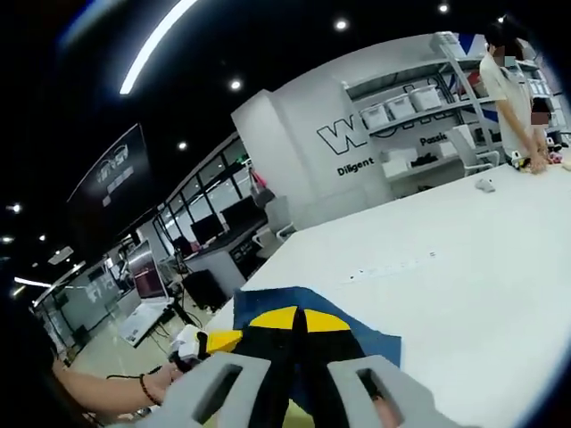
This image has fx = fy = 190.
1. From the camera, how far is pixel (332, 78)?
81.4 in, roughly.
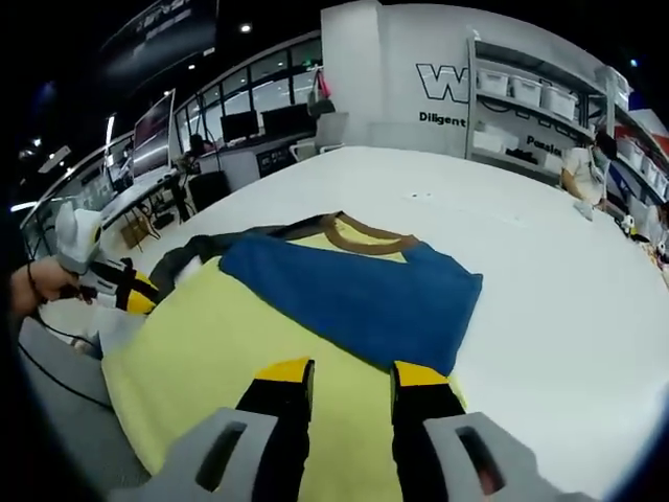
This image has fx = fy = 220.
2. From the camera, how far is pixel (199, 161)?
81.0 in, roughly.
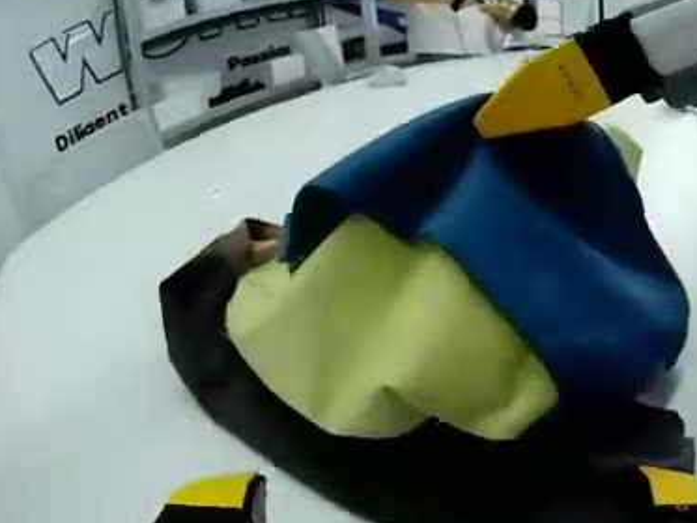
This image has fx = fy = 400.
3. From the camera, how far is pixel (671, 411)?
4.7 in, roughly.
